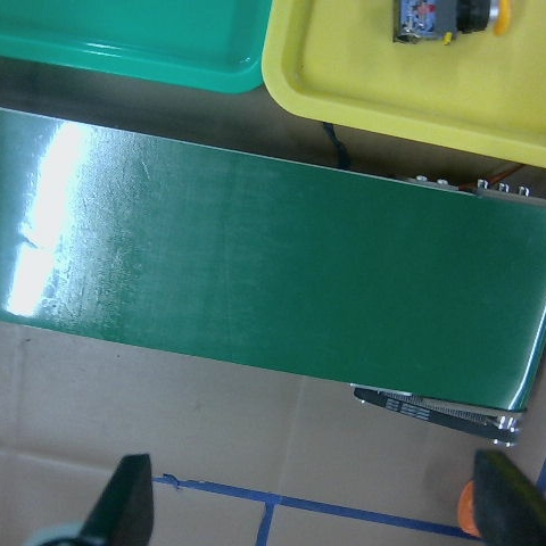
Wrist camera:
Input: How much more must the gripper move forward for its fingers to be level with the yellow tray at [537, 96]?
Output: About 261mm along the axis.
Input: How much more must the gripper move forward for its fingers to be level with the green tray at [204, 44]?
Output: About 263mm along the axis.
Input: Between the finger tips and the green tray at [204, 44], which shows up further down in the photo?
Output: The finger tips are further down in the photo.
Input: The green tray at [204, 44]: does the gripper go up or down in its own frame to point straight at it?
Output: Move the gripper up.
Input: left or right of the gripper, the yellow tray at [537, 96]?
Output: Easy: right.
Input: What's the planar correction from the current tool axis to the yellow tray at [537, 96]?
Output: Move 193mm right and 172mm up.
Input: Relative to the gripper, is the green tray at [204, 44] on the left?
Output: yes
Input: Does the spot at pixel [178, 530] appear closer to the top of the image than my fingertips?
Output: No.
